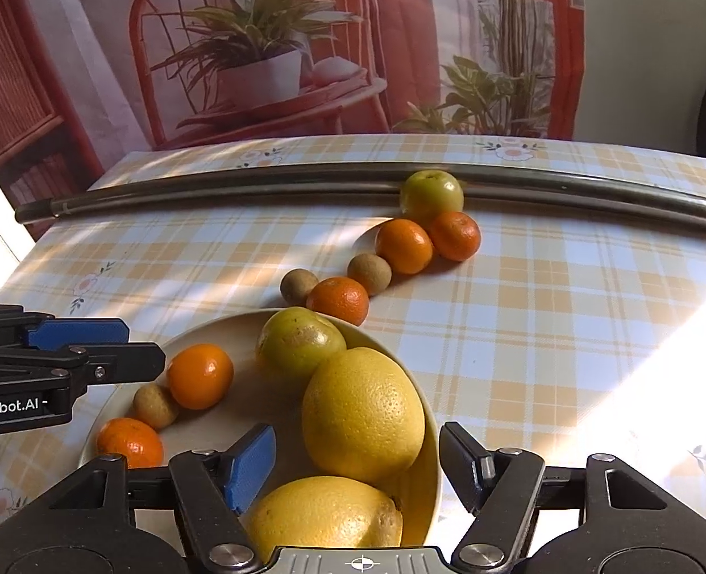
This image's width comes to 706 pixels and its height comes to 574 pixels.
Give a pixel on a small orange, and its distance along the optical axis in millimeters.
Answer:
(199, 376), 218 millimeters

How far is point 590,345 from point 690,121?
1.365 metres

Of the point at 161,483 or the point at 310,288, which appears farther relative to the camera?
the point at 310,288

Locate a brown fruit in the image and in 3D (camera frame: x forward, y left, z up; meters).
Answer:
(156,406), at (0.215, 0.112, -0.065)

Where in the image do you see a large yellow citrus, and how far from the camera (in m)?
(363, 412), 0.162 m

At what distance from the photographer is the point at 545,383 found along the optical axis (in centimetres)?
21.3

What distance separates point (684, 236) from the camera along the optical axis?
27.4cm

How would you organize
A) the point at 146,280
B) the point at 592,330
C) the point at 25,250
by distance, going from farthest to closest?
the point at 25,250, the point at 146,280, the point at 592,330

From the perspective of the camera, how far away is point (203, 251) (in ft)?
1.168

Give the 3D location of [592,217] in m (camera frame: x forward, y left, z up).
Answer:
(0.305, -0.194, 0.061)

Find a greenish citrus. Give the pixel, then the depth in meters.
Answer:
(298, 343), 0.203 meters

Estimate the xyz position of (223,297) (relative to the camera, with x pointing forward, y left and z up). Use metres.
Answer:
(0.307, 0.096, -0.007)

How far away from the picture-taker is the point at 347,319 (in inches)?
9.72

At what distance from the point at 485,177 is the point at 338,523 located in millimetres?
279

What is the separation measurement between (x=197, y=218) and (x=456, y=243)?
0.256 meters

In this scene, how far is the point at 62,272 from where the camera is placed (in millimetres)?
390

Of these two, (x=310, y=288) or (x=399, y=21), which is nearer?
(x=310, y=288)

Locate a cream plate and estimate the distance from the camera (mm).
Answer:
(207, 332), 249 mm

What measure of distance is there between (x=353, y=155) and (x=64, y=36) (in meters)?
0.529

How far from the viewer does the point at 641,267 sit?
0.259m

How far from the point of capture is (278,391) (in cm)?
21.3

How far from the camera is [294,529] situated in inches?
4.89
